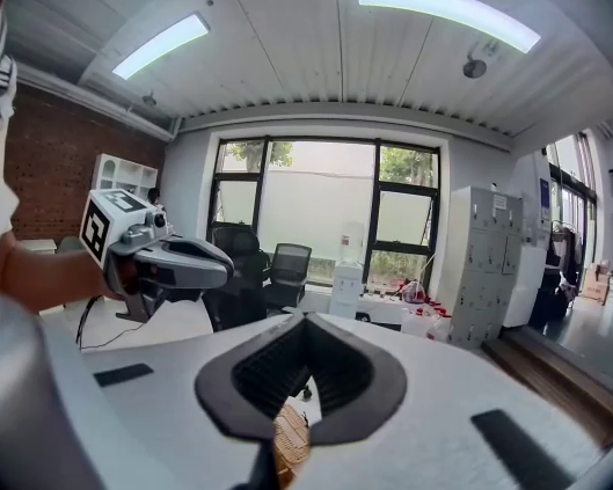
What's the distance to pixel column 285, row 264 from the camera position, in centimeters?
226.8
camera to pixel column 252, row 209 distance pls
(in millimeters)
2758
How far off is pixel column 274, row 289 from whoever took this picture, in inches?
83.2
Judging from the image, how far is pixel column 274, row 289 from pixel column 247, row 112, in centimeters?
259.6
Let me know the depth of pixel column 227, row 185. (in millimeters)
2815
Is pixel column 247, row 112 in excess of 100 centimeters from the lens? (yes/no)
Yes.
